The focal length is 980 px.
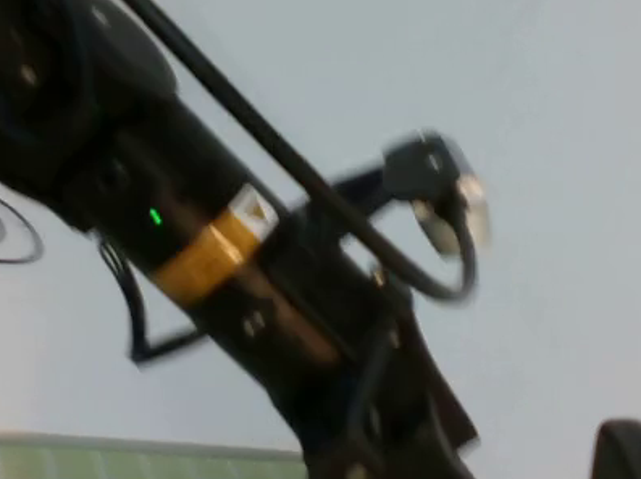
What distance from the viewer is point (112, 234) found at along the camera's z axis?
32.3cm

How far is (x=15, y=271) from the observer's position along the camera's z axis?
943 millimetres

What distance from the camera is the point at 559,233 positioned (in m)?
0.744

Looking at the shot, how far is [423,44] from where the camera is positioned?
877 mm

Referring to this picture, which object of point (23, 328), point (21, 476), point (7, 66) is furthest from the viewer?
point (23, 328)

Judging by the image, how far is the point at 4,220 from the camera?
3.323 ft

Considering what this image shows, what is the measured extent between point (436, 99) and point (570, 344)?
0.836 ft

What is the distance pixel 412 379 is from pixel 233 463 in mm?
515

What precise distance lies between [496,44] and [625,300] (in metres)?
0.247

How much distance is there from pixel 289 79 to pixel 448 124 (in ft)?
0.800

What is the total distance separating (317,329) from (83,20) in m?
0.128

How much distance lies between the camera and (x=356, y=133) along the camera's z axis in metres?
0.940

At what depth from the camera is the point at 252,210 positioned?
331 millimetres

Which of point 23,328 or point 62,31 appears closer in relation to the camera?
point 62,31

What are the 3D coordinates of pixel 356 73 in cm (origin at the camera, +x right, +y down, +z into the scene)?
(3.4, -16.2, 95.1)

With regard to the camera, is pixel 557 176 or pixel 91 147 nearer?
pixel 91 147

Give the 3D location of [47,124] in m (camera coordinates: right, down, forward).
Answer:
(-0.086, -0.036, 0.307)

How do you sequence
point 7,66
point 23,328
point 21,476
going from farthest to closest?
point 23,328 > point 21,476 > point 7,66

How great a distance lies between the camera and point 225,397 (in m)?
0.919

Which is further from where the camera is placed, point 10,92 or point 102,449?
point 102,449

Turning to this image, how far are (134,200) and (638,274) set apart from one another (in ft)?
1.528

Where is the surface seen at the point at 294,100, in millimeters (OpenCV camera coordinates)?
(-27, -145, 1017)

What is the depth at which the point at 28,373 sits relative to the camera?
815 millimetres
